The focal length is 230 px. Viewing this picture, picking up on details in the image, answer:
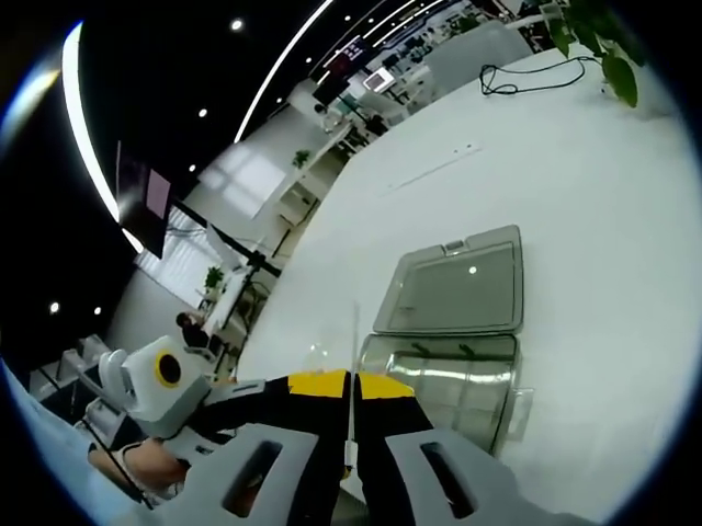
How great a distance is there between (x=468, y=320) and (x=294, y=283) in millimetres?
570

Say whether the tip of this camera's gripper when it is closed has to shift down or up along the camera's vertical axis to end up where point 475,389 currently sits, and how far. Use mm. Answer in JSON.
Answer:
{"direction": "down", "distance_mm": 48}

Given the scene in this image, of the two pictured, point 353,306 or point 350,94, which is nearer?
point 353,306

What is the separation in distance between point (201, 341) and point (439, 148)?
371.6cm

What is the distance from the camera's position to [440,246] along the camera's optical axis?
269 mm

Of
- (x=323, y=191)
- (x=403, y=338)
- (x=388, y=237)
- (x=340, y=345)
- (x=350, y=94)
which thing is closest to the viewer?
(x=403, y=338)

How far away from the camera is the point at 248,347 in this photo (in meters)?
0.692

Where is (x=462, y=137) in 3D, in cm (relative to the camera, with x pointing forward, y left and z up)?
(43.3, -25.6, 30.4)

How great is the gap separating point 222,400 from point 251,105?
556.0 centimetres

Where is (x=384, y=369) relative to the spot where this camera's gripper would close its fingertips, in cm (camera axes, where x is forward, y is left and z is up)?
(13.5, -3.6, -6.1)

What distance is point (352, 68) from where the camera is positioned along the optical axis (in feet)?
6.131

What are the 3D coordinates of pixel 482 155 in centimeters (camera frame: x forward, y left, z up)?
(34.7, -24.3, 21.1)

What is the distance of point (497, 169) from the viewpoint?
29.6 cm

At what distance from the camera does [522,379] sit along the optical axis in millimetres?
139

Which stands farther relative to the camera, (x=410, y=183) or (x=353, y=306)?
(x=410, y=183)

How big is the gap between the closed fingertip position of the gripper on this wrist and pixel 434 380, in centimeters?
12.5

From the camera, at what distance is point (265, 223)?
4833mm

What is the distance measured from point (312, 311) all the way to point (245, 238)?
469.9 centimetres

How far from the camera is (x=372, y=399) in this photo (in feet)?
0.273

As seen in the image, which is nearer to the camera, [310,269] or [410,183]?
[410,183]

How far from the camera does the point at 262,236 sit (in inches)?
187.95

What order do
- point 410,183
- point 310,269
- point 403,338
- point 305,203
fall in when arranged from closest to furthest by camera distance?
1. point 403,338
2. point 410,183
3. point 310,269
4. point 305,203

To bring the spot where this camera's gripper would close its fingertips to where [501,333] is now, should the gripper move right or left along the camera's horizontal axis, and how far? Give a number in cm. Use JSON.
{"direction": "right", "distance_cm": 11.0}

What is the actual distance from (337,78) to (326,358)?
9.355ft

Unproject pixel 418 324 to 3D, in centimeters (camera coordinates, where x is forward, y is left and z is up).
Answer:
(23.2, -7.0, -6.0)

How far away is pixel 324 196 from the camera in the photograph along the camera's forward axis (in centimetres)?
396.7

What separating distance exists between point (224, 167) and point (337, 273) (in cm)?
542.1
